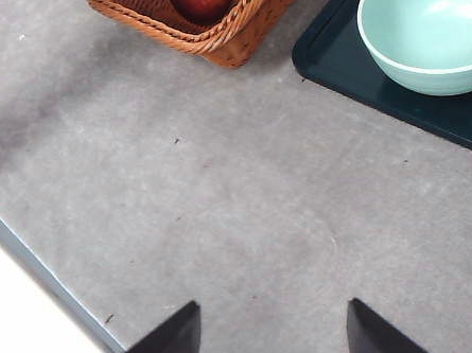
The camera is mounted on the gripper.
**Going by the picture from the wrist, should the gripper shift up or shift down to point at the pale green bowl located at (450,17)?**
up

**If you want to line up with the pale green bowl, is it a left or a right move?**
right

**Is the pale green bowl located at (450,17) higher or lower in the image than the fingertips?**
higher

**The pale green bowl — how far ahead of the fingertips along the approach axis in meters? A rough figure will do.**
0.29 m

